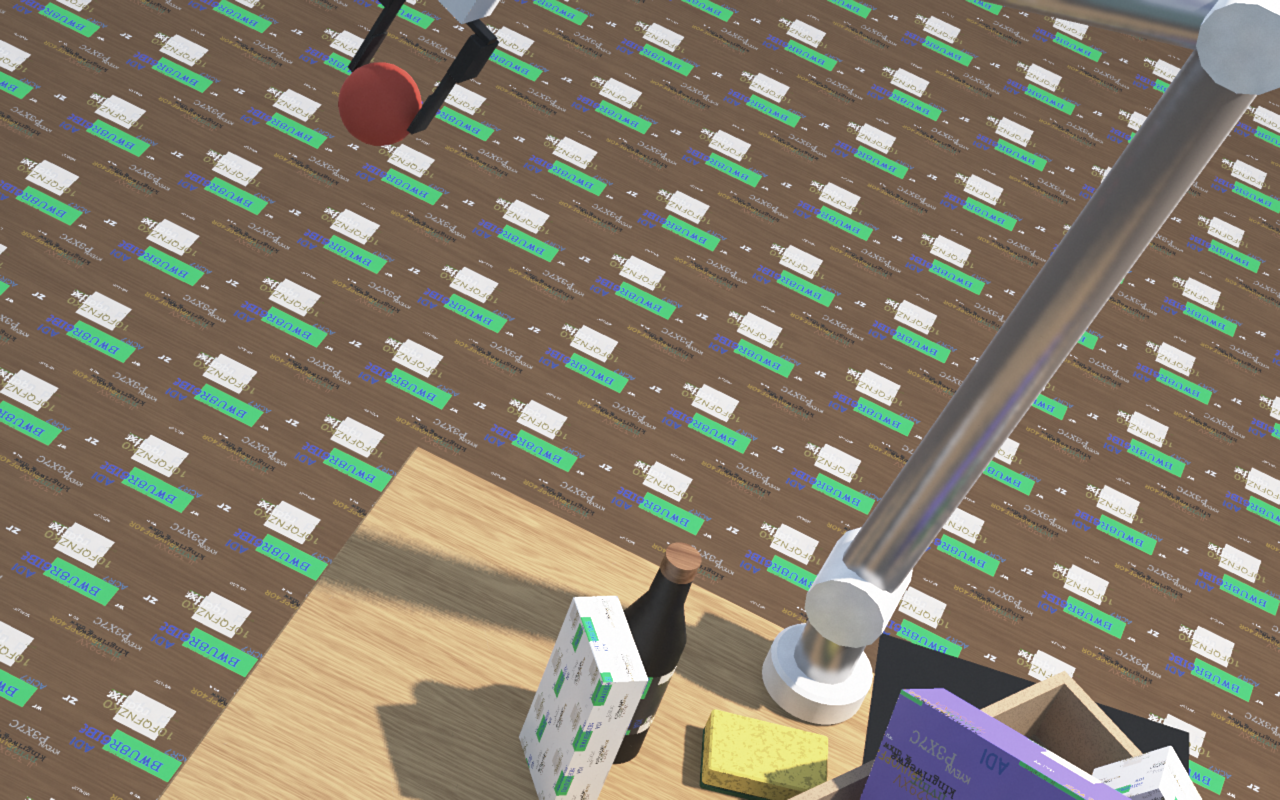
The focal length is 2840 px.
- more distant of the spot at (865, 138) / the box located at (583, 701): spot at (865, 138)
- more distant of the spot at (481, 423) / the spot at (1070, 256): spot at (481, 423)
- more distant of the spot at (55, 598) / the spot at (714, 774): spot at (55, 598)
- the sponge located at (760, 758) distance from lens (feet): 8.0
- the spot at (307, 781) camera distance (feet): 7.6
